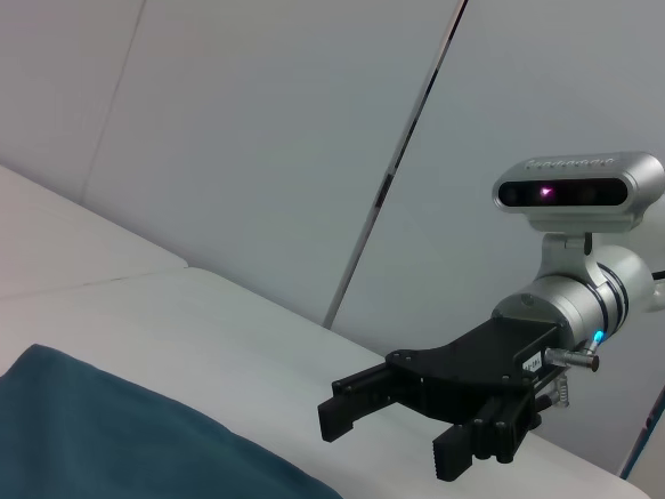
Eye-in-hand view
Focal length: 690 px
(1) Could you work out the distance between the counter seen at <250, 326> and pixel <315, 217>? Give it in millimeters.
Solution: 164
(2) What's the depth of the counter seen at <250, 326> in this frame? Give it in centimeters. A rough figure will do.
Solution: 74
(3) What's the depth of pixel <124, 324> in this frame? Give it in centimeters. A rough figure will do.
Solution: 62
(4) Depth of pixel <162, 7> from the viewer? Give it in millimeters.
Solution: 867
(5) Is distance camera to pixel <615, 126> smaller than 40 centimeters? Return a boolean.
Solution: False
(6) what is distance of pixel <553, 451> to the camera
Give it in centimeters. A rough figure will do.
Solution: 74
